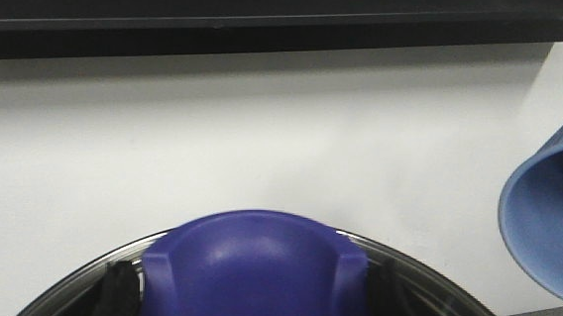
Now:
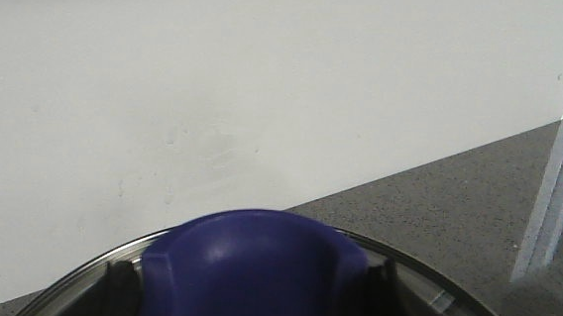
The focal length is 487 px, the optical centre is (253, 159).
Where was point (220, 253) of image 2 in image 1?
moved
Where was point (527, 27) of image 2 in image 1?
out of view
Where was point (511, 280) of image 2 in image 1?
out of view
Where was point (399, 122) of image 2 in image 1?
out of view
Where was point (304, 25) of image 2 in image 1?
[505, 160]
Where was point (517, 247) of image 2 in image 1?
out of view
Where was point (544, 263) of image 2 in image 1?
out of view
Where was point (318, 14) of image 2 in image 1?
[519, 152]
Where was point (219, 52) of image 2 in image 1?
[426, 178]
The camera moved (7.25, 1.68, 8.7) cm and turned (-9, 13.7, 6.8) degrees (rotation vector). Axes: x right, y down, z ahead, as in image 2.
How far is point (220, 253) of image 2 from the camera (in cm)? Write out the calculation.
Match in image 1: it moved, so can't triangulate
Estimated depth ≈ 12.9 cm
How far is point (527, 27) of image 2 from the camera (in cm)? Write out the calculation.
Match in image 1: out of view, so can't triangulate
Estimated depth ≈ 54.9 cm
